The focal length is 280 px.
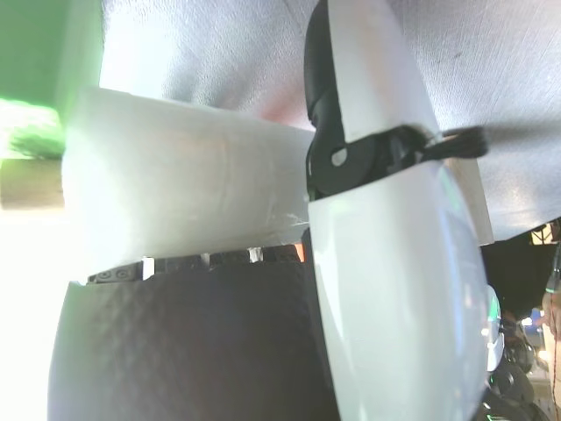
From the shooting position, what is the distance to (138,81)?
0.362 feet
